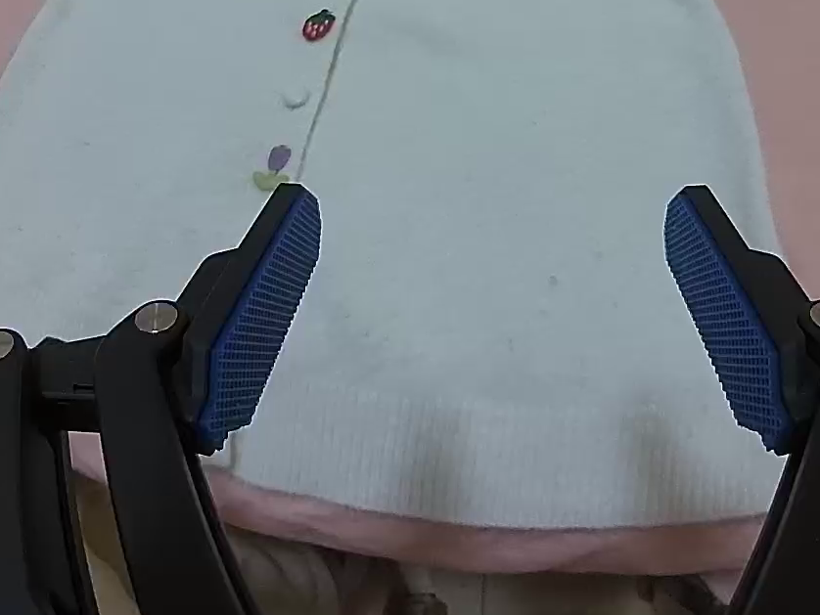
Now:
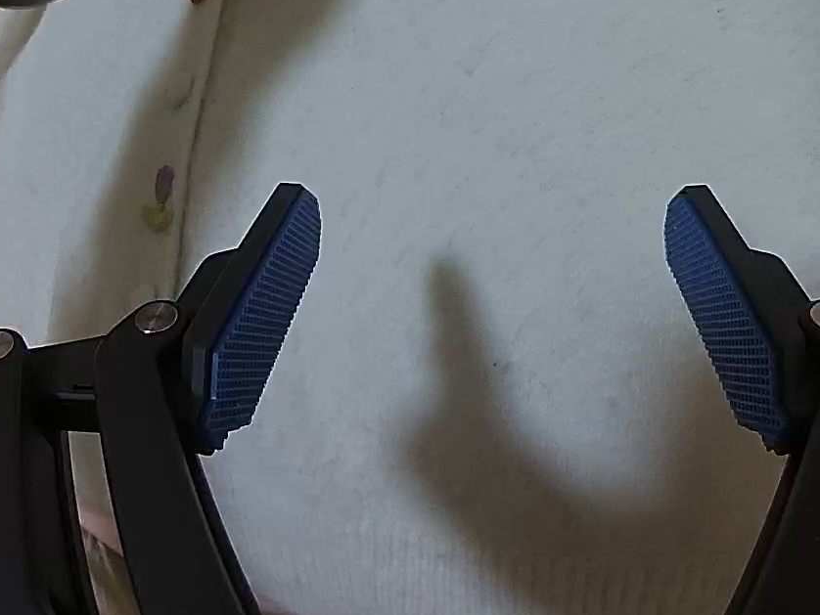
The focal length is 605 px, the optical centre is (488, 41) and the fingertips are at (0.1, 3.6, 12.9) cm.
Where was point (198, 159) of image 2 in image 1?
[311, 147]
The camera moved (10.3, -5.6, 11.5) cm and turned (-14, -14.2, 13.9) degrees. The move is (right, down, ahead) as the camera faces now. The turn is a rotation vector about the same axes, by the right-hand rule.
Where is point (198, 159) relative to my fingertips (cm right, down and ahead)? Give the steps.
In image 1: (311, 147)
Lens distortion: too large to triangulate
Depth by eye ≈ 21.1 cm
Right of the camera ≈ -11.2 cm
Down from the camera ≈ 4.6 cm
From the fingertips = (right, down, depth) - fingertips = (-11.2, 4.6, 21.1) - (0.1, 3.6, 12.9) = (-11.3, 1.0, 8.2) cm
Between the fingers? no
